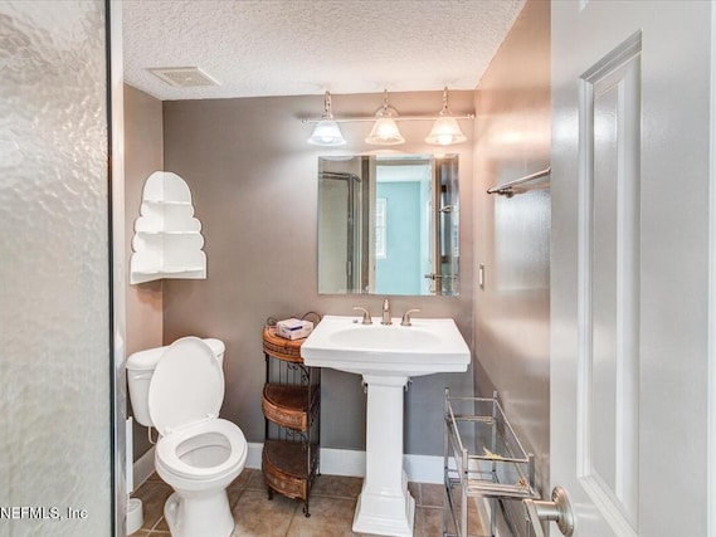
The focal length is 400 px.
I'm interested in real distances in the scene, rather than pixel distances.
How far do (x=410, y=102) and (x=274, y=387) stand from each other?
1812 mm

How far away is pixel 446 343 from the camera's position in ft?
6.08

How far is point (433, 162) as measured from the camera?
229 cm

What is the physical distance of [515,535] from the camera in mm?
1405

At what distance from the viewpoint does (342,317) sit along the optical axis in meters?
2.32

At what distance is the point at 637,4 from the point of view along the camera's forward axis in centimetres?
46

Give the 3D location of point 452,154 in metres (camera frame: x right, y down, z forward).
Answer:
(0.54, -0.65, 2.28)

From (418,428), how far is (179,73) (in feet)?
7.59

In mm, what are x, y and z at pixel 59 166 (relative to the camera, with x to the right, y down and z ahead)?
(-404, -138, 532)

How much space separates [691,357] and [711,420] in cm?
5

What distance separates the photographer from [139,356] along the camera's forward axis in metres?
2.02

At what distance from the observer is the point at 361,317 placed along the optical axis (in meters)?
2.30

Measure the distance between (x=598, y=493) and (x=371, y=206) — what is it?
1904mm

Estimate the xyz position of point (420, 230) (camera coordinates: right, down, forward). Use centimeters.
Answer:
(36, -22, 230)

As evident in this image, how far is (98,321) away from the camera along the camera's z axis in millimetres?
604

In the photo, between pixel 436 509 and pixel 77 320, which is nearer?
pixel 77 320

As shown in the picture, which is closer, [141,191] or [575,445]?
[575,445]

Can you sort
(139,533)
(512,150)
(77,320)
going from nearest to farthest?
(77,320) → (512,150) → (139,533)

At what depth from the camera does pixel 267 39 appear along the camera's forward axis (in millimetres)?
1688

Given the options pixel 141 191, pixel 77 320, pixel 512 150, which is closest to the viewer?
pixel 77 320

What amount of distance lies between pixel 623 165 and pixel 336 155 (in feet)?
6.41

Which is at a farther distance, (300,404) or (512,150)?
(300,404)

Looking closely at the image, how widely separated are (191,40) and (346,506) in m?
2.32
